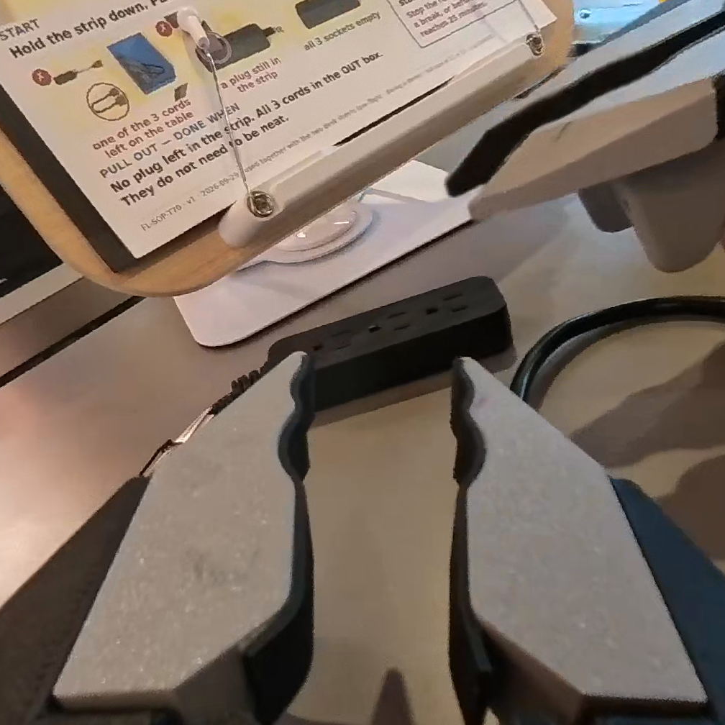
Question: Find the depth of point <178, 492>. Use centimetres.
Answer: 9.1cm

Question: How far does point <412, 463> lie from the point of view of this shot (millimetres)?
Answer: 241mm

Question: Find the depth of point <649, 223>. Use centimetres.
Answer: 17.3cm

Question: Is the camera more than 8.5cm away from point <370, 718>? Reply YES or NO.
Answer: YES

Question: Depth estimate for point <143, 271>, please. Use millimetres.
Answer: 255mm

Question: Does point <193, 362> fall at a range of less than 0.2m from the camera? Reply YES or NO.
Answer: NO

